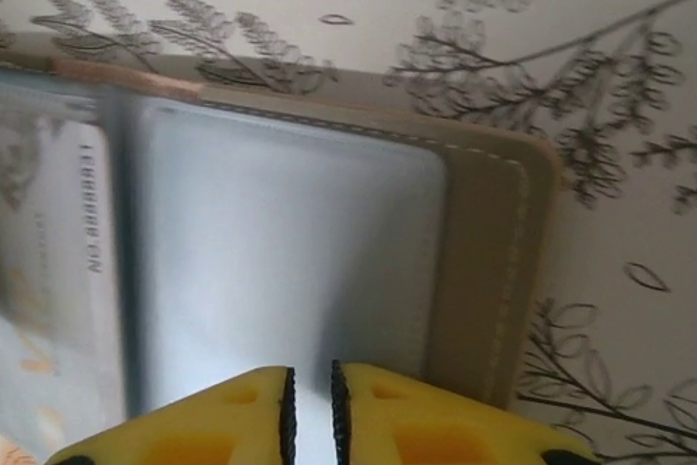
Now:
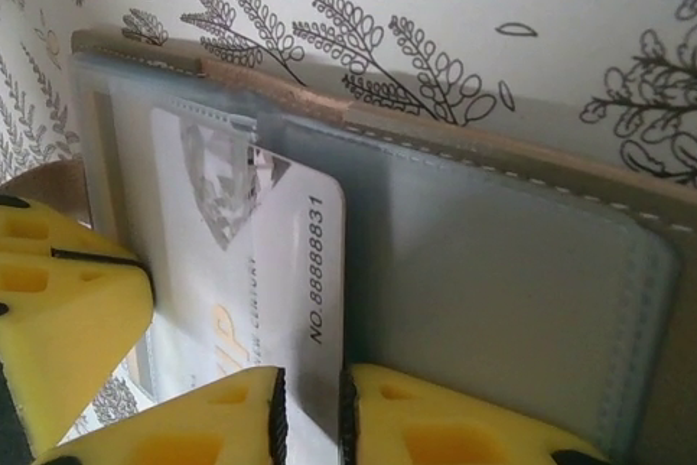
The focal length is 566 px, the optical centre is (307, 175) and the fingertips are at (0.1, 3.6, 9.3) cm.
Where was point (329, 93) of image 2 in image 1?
[186, 77]
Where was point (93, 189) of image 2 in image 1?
out of view
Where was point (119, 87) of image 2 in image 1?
out of view
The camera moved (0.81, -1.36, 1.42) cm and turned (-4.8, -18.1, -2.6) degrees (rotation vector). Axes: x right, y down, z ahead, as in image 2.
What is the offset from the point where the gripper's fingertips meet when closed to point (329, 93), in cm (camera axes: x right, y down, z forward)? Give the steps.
Match in image 1: (186, 77)
Lens distortion: small
Corrected for the turn = (186, 77) rotated by (4.8, 18.1, 2.6) degrees = (372, 28)
Disparity in y = 28 - 93 = -65 px
Pixels from centre = 28 - 175 = -147 px
Depth = (focal length · move down - pixels from centre · move ahead) / disparity = (566 · (-1.36) - (-147) · 1.42) / (-65) = (-769.76 - (-208.74)) / (-65) = -561.02 / (-65) = 8.6 cm
Right of the camera = (x - centre x) · depth / focal length = (329 - 307) · 8.6 / 566 = 0.3 cm
Down from the camera = (y - centre y) · depth / focal length = (93 - 175) · 8.6 / 566 = -1.2 cm
From the fingertips = (right, down, depth) - fingertips = (0.3, -1.2, 8.6) - (0.1, 3.6, 9.3) = (0.2, -4.8, -0.7) cm
Would the fingertips close on that exact spot? no
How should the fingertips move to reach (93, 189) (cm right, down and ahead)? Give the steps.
Match in image 1: out of view, so can't triangulate
Depth by eye ≈ 15.2 cm
Right of the camera = (x - centre x) · depth / focal length = (93 - 307) · 15.2 / 566 = -5.7 cm
Down from the camera = (y - centre y) · depth / focal length = (189 - 175) · 15.2 / 566 = 0.4 cm
From the fingertips = (right, down, depth) - fingertips = (-5.7, 0.4, 15.2) - (0.1, 3.6, 9.3) = (-5.8, -3.2, 5.9) cm
Would the fingertips close on that exact spot? no
